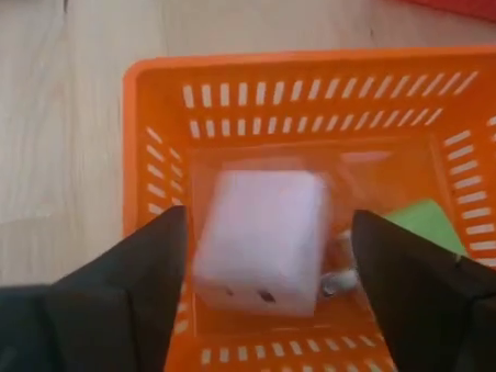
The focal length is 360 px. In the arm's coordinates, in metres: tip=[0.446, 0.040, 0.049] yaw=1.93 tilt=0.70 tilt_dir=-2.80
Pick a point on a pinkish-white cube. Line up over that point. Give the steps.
Pinkish-white cube: pixel (260, 240)
Going straight down, the gripper lands at: (272, 240)
Gap right in the picture: about -0.003 m
Gap up in the picture: about 0.000 m
Picture right, in the arm's axes = (cos(yaw), sin(yaw)) = (cos(1.93), sin(1.93)) = (-0.352, 0.936)
Picture up, in the arm's axes = (-sin(yaw), cos(yaw)) = (-0.936, -0.352)
Move = gap right * picture right + gap up * picture up = -0.003 * (-0.352, 0.936) + 0.000 * (-0.936, -0.352) = (0.001, -0.003) m
Goal = tip + move = (0.446, 0.040) + (0.001, -0.003) = (0.447, 0.037) m
Length of the move = sqrt(0.001^2 + (-0.003)^2) = 0.003 m
Lined up to begin with (within 0.02 m)? 0.003 < 0.02, so yes
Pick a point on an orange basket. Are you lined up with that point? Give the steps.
Orange basket: pixel (333, 66)
Going straight down, the gripper lands at: (272, 240)
Gap right in the picture: about 0.022 m
Gap up in the picture: about 0.061 m
Picture right, in the arm's axes = (cos(yaw), sin(yaw)) = (cos(1.93), sin(1.93)) = (-0.352, 0.936)
Picture up, in the arm's axes = (-sin(yaw), cos(yaw)) = (-0.936, -0.352)
Move = gap right * picture right + gap up * picture up = 0.022 * (-0.352, 0.936) + 0.061 * (-0.936, -0.352) = (-0.065, -0.001) m
Goal = tip + move = (0.446, 0.040) + (-0.065, -0.001) = (0.381, 0.039) m
Length of the move = sqrt((-0.065)^2 + (-0.001)^2) = 0.065 m
Lined up (within 0.02 m)? 0.065 >= 0.02, so no
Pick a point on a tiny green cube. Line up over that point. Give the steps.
Tiny green cube: pixel (423, 224)
Going straight down, the gripper lands at: (272, 240)
Gap right in the picture: about 0.059 m
Gap up in the picture: about 0.009 m
Picture right, in the arm's axes = (cos(yaw), sin(yaw)) = (cos(1.93), sin(1.93)) = (-0.352, 0.936)
Picture up, in the arm's axes = (-sin(yaw), cos(yaw)) = (-0.936, -0.352)
Move = gap right * picture right + gap up * picture up = 0.059 * (-0.352, 0.936) + 0.009 * (-0.936, -0.352) = (-0.029, 0.052) m
Goal = tip + move = (0.446, 0.040) + (-0.029, 0.052) = (0.417, 0.092) m
Length of the move = sqrt((-0.029)^2 + 0.052^2) = 0.060 m
Lined up to begin with (within 0.02 m)? 0.060 >= 0.02, so no
